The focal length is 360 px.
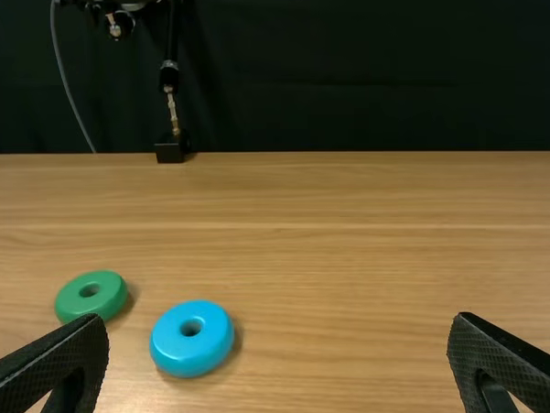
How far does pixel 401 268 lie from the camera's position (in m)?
0.349

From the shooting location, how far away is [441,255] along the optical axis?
0.363m

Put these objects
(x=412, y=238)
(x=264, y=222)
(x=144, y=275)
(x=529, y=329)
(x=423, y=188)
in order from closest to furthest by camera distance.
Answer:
(x=529, y=329)
(x=144, y=275)
(x=412, y=238)
(x=264, y=222)
(x=423, y=188)

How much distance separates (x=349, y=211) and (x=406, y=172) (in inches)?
5.92

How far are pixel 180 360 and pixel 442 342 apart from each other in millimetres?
197

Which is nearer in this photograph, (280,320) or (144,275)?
(280,320)

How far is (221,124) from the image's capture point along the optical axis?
716 mm

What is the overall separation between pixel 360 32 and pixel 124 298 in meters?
0.553

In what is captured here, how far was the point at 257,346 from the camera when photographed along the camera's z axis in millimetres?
278

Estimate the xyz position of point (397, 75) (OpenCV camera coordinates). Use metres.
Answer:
(0.220, -0.235, 0.631)

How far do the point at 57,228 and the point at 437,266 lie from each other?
43.9 cm

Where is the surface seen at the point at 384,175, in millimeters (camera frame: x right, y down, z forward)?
(163, -46, 526)

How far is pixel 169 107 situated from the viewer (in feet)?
1.962

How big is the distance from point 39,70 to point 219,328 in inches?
27.06

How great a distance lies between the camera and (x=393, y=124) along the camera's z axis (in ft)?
2.221

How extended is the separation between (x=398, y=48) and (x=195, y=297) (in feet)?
1.765

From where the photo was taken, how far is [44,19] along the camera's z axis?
0.635m

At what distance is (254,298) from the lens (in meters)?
0.321

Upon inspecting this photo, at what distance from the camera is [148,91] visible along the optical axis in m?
0.684

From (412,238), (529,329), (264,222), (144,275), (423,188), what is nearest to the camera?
(529,329)

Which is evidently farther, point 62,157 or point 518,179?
point 62,157

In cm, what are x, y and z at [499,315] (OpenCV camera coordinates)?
(18.8, 9.1, 29.4)

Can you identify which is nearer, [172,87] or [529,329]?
[529,329]
